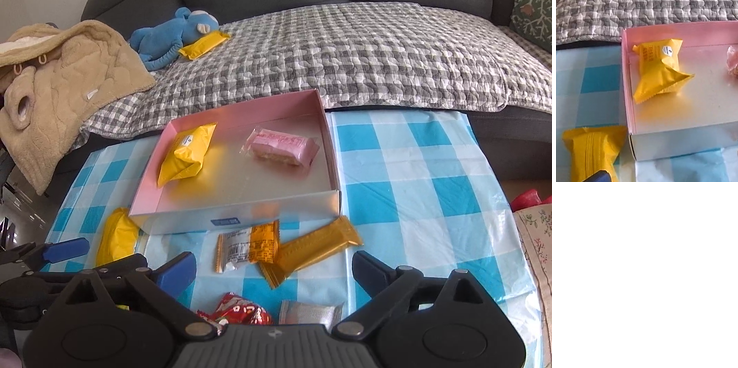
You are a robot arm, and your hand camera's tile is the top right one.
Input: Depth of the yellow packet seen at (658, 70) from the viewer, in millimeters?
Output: 291 mm
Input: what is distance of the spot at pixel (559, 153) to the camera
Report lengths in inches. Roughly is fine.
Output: 11 in
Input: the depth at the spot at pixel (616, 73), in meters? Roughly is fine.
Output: 0.36 m
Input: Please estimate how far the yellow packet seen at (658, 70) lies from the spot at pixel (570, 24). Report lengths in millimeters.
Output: 218 mm
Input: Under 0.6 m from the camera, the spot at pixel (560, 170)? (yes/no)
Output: yes
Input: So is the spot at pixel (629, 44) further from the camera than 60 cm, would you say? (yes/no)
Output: no
